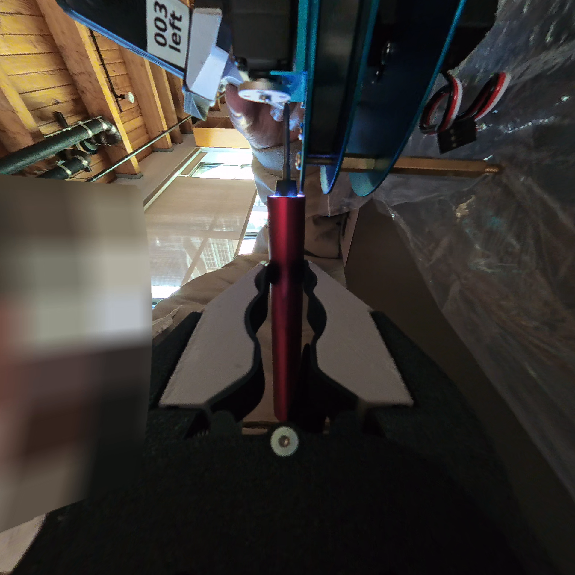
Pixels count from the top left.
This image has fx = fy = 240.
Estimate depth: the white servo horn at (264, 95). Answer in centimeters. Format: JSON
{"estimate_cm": 9.2}

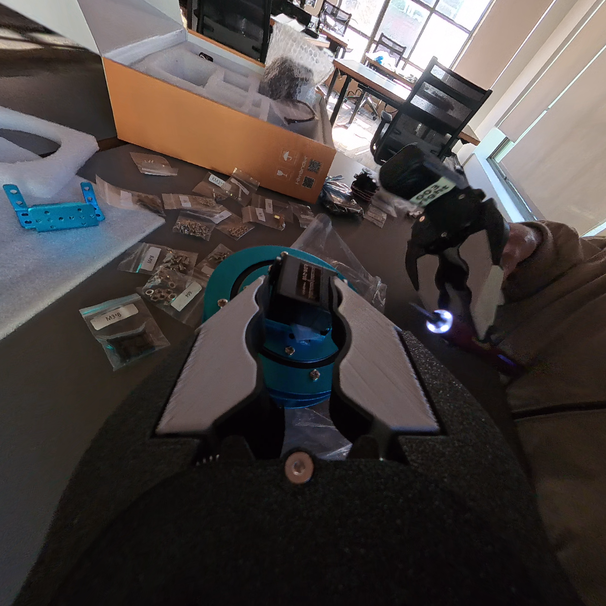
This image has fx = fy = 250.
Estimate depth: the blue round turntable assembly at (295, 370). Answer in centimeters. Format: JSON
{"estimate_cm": 14.8}

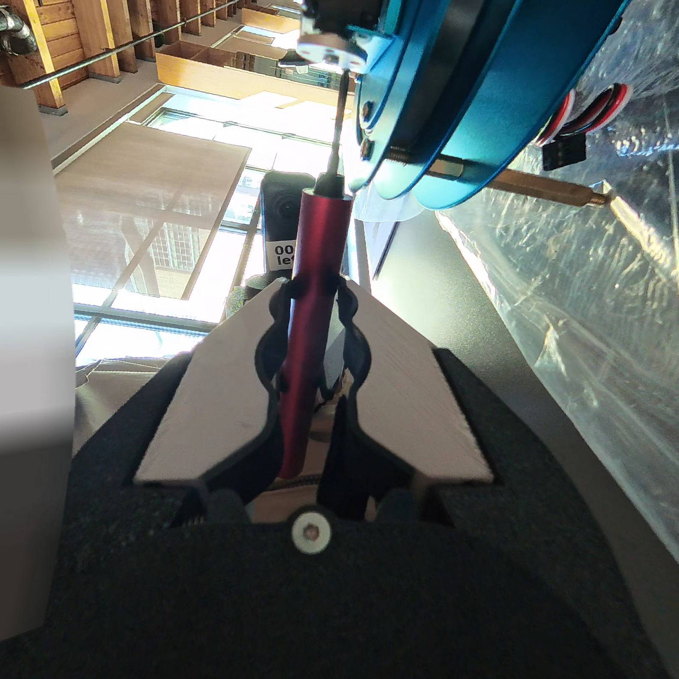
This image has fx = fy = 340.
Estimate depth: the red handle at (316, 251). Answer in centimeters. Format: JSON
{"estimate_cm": 12.5}

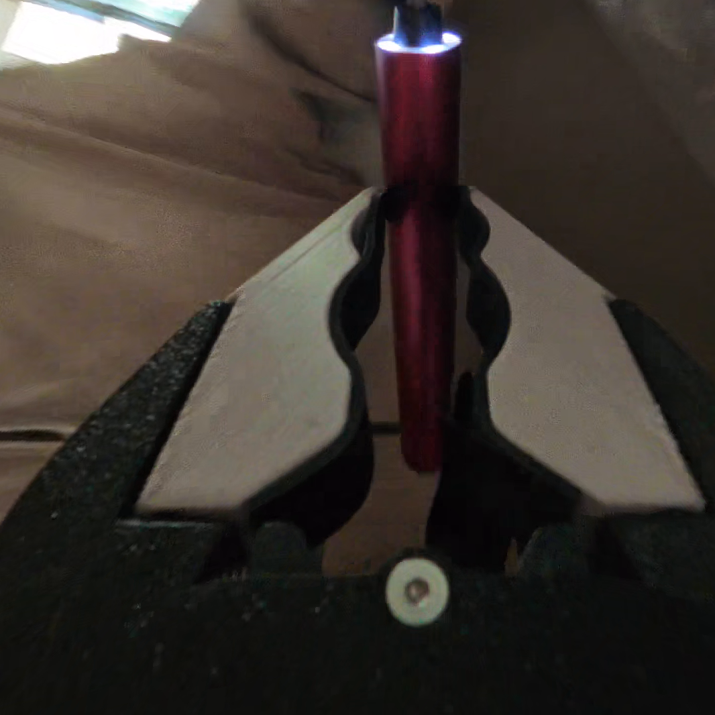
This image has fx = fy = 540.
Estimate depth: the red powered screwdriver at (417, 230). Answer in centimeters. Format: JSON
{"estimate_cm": 13.6}

